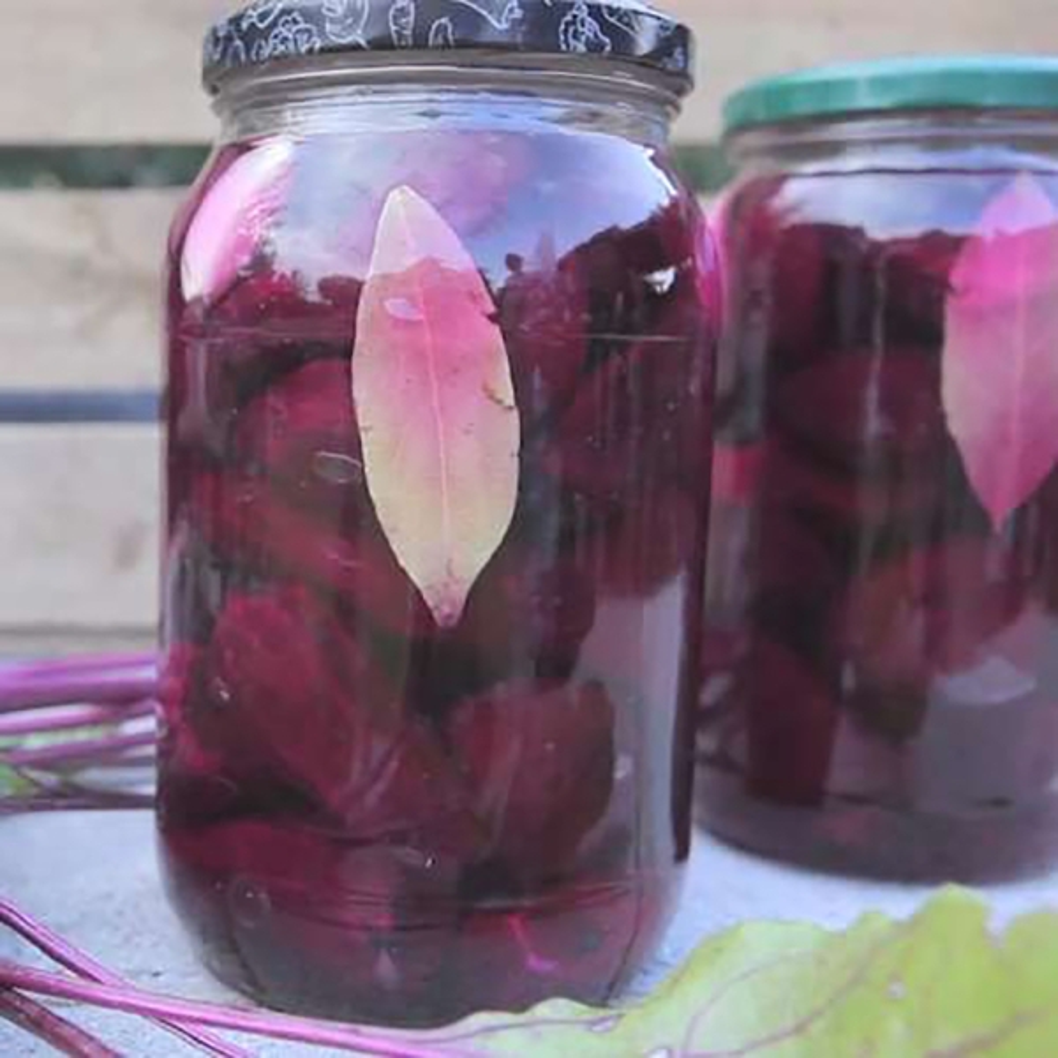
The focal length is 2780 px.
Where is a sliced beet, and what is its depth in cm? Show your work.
Pixel: (538, 769)
Endpoints: (536, 685), (538, 877)
Size in pixels = sqrt((538 - 536)^2 + (877 - 685)^2) = 192 px
Physical size ≈ 3.4 cm
Distance = focal length * physical size / size in pixels = 2780 * 3.4 / 192 = 49.2 cm
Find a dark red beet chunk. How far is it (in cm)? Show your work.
Pixel: (309, 551)
Endpoints: (196, 492), (431, 619)
Size in pixels = sqrt((431 - 196)^2 + (619 - 492)^2) = 267 px
Physical size ≈ 4.6 cm
Distance = focal length * physical size / size in pixels = 2780 * 4.6 / 267 = 47.9 cm
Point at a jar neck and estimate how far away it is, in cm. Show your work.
Pixel: (445, 99)
Endpoints: (219, 99), (678, 99)
Size in pixels = 678 - 219 = 459 px
Physical size ≈ 8.1 cm
Distance = focal length * physical size / size in pixels = 2780 * 8.1 / 459 = 49.1 cm
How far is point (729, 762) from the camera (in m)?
0.602
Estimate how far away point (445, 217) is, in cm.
47.3
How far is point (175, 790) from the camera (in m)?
0.514
